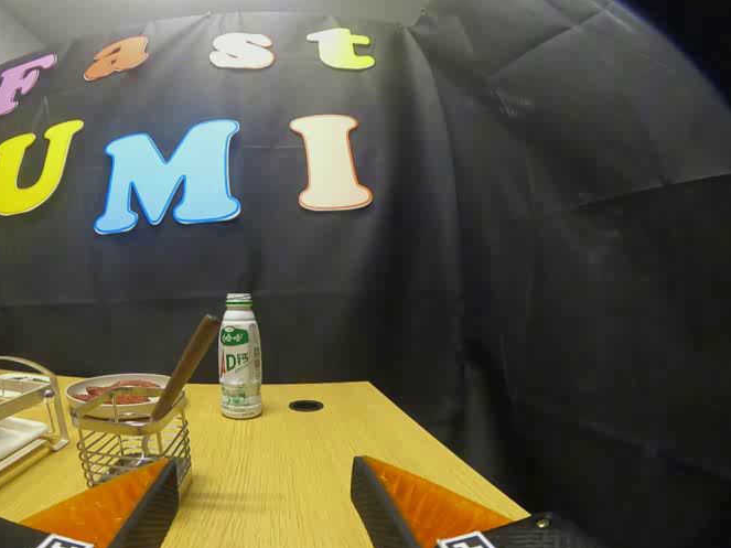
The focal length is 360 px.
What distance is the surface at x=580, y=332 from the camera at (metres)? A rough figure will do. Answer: Maybe 0.51m.
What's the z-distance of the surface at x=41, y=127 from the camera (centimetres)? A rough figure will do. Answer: Approximately 63cm.
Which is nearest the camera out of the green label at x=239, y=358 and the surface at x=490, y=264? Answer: the green label at x=239, y=358
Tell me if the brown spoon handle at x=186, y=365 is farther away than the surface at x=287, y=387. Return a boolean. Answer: False
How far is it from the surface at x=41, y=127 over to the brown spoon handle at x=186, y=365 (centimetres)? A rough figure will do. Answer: My estimate is 103cm.
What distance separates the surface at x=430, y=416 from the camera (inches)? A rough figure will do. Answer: Its depth is about 30in.
